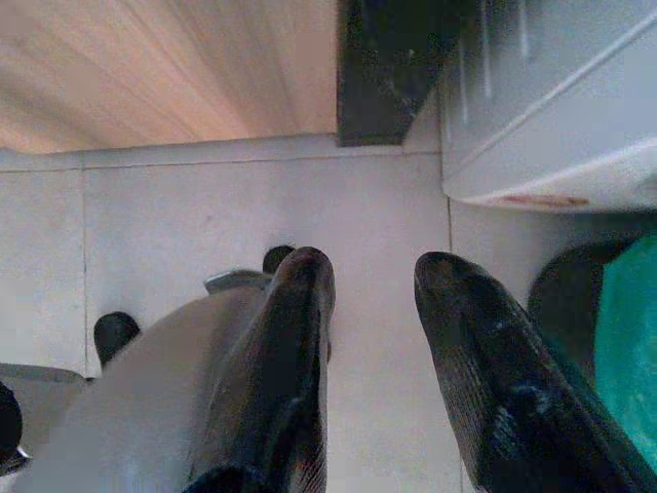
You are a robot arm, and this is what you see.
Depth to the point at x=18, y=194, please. 65.0 centimeters
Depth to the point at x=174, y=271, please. 64.0 centimeters
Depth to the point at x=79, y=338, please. 64.0 centimeters
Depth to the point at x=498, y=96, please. 32.9 centimeters
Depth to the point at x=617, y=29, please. 18.9 centimeters
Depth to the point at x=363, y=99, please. 43.0 centimeters
